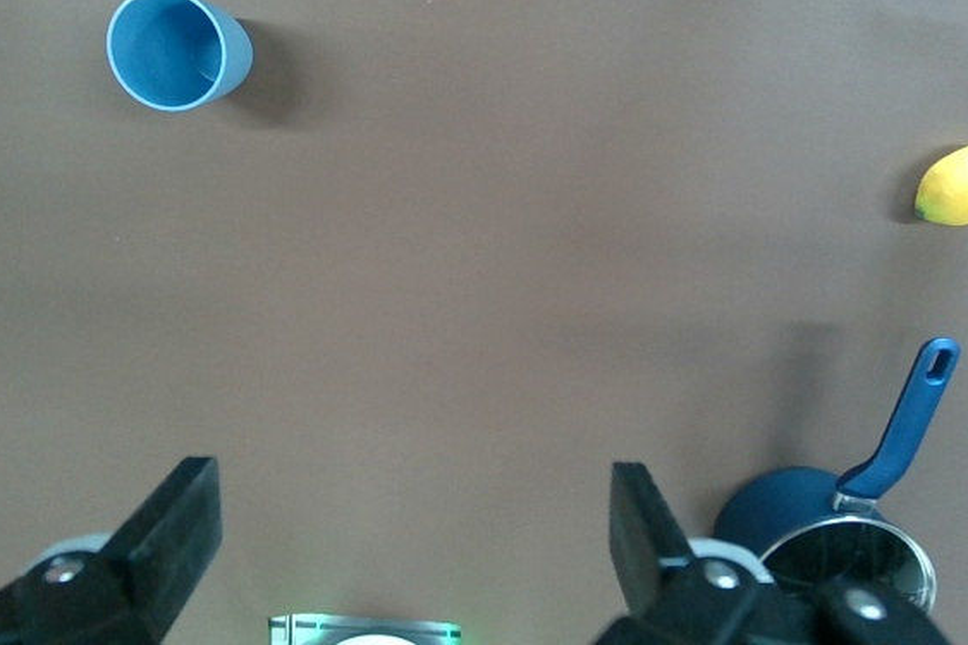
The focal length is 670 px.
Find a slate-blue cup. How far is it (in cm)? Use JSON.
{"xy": [810, 523], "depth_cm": 55.2}
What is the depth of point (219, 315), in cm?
59.7
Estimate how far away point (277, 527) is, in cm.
65.4
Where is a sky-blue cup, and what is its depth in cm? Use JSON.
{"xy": [179, 52], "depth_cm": 51.5}
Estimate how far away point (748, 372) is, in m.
0.618
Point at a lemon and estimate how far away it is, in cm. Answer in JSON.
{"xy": [967, 184], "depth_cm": 52.4}
